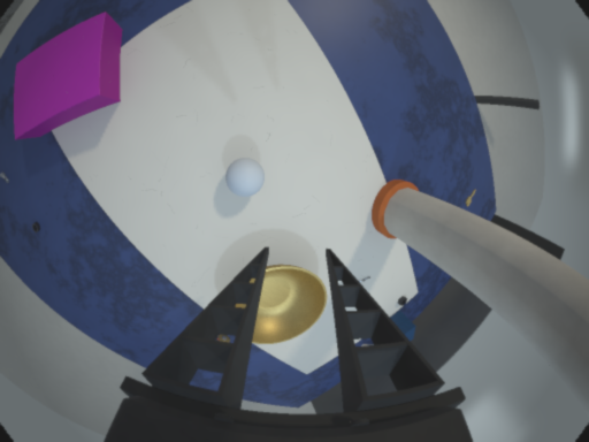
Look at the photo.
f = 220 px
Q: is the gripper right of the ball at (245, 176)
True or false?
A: True
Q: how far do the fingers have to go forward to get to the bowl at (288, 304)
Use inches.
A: Approx. 4.8 inches.
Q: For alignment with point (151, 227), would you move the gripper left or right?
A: Left.
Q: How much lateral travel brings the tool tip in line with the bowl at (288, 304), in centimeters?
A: 1.4 centimeters to the left to line up with the bowl at (288, 304).
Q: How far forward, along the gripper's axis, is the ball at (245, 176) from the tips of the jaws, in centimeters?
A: It's 7.5 centimeters.
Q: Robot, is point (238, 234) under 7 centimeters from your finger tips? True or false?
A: False
